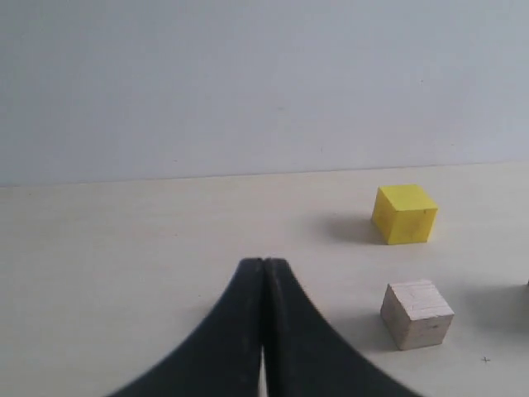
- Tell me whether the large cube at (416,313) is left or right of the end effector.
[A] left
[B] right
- B
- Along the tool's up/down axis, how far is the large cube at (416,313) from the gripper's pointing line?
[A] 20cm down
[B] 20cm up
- A
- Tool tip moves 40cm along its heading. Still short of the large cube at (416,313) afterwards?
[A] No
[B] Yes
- A
